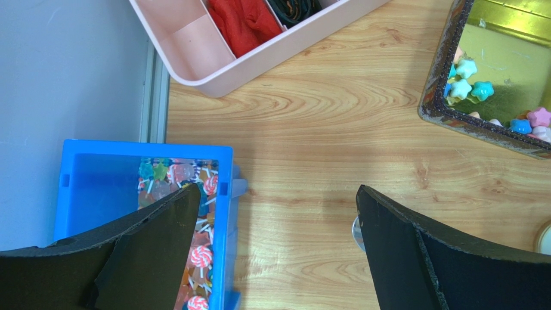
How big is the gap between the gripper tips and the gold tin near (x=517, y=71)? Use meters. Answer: That's about 0.378 m.
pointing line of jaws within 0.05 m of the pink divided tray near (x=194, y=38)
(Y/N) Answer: N
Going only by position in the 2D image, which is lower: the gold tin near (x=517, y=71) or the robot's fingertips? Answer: The robot's fingertips are lower in the 2D image.
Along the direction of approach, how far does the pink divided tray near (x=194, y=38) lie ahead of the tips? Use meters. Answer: That'd be 0.271 m.
